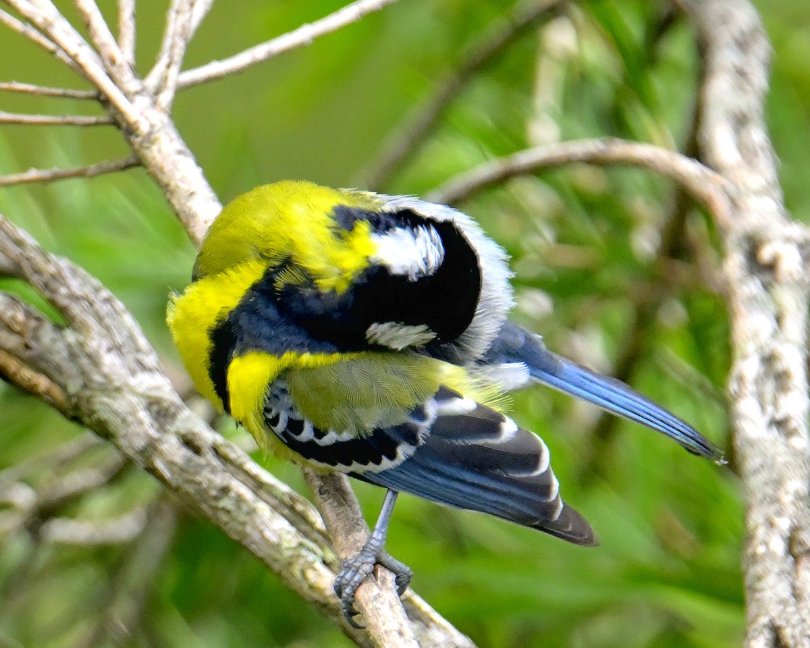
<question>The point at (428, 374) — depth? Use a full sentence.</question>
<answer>The z-distance from the camera to the point at (428, 374) is 26.6 cm.</answer>
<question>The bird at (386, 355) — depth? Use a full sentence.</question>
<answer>The z-distance from the camera to the bird at (386, 355) is 26.7 cm.</answer>
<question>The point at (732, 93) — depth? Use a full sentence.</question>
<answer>The z-distance from the camera to the point at (732, 93) is 27.2 cm.</answer>
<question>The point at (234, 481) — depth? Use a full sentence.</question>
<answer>The z-distance from the camera to the point at (234, 481) is 22.0 cm.</answer>
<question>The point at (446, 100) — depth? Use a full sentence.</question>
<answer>The z-distance from the camera to the point at (446, 100) is 34.5 cm.</answer>
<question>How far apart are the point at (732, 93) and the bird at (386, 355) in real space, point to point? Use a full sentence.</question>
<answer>In the real scene, the point at (732, 93) and the bird at (386, 355) are separated by 8.3 cm, point to point.</answer>
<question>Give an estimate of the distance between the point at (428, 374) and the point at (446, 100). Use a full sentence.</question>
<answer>From the point at (428, 374) to the point at (446, 100) it is 10.1 cm.</answer>
